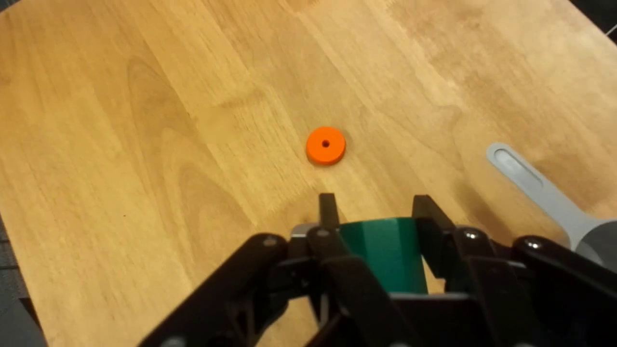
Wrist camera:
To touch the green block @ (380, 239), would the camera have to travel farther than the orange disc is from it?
no
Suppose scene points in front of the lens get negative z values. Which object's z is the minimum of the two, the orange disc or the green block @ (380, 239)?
the orange disc
